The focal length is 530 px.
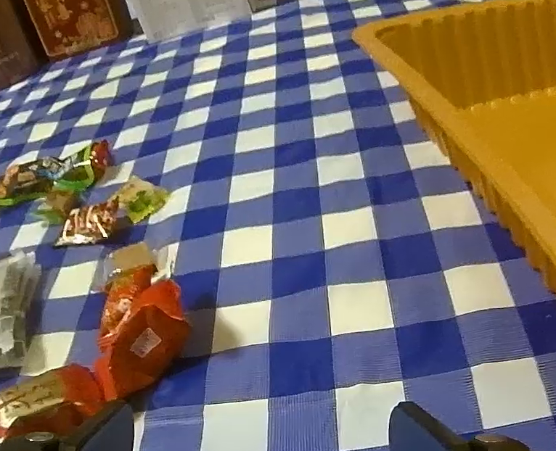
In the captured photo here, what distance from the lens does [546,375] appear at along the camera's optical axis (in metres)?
0.185

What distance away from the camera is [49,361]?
10.02 inches

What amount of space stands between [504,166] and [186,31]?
1.615 ft

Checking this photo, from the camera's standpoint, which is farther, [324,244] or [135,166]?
[135,166]

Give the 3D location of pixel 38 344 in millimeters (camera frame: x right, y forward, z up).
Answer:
(-128, 265, -62)

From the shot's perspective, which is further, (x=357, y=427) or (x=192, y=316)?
(x=192, y=316)

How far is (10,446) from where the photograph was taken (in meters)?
0.081

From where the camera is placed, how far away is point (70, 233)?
32.8 cm

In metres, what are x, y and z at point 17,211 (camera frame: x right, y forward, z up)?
(-0.196, 0.379, 0.014)

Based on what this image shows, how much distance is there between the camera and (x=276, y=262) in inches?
10.63

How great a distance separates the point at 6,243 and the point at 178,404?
21.0 cm

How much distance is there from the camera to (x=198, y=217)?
31.4cm

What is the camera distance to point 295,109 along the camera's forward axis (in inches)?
15.37

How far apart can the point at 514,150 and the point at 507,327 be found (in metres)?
0.131

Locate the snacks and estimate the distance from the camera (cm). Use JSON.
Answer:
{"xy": [146, 330], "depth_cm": 22.0}

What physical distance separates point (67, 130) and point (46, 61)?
259 millimetres

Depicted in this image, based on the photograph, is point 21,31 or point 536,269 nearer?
point 536,269

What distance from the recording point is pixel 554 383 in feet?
0.593
